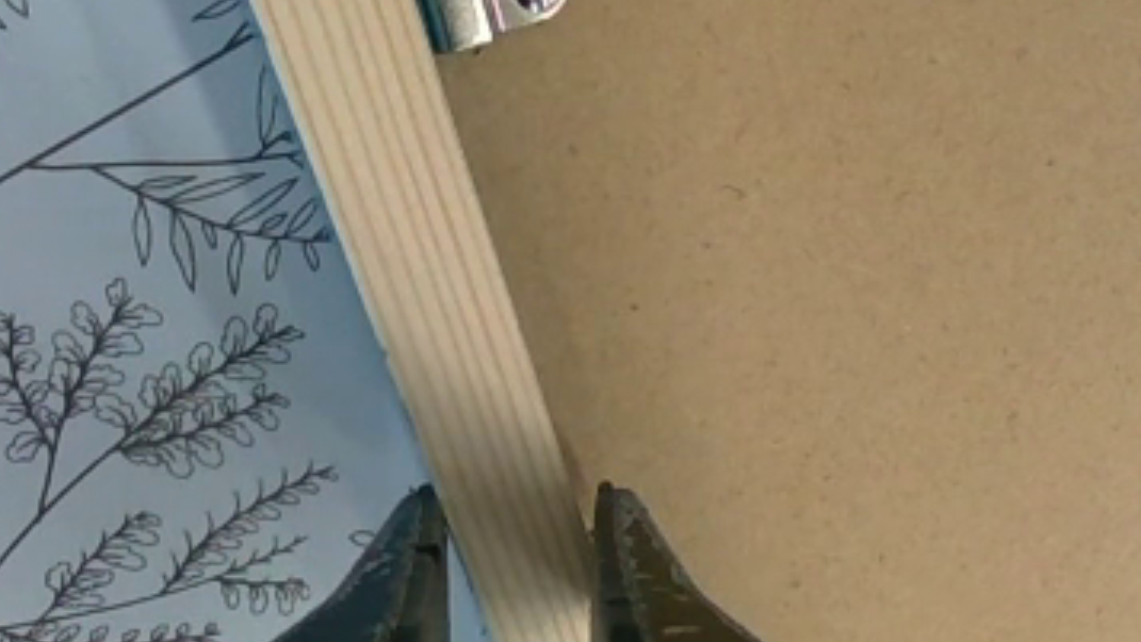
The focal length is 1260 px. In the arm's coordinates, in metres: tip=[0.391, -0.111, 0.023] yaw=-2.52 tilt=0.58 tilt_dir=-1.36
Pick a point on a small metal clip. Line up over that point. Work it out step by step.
Small metal clip: at (477, 4)
Spot straight below the gripper: (519, 526)
Error right in the picture ≈ -0.004 m
Error up in the picture ≈ 0.060 m
Picture right, in the arm's axes = (cos(yaw), sin(yaw)) = (cos(-2.52), sin(-2.52)) = (-0.813, -0.582)
Picture up, in the arm's axes = (-sin(yaw), cos(yaw)) = (0.582, -0.813)
Move = error right × picture right + error up × picture up = -0.004 × (-0.813, -0.582) + 0.060 × (0.582, -0.813) = (0.038, -0.046) m
Goal = tip + move = (0.391, -0.111) + (0.038, -0.046) = (0.429, -0.157) m
Distance to move = √(0.038² + (-0.046)²) = 0.060 m
Lined up already (within 0.02 m)? 0.060 ≥ 0.02, so no
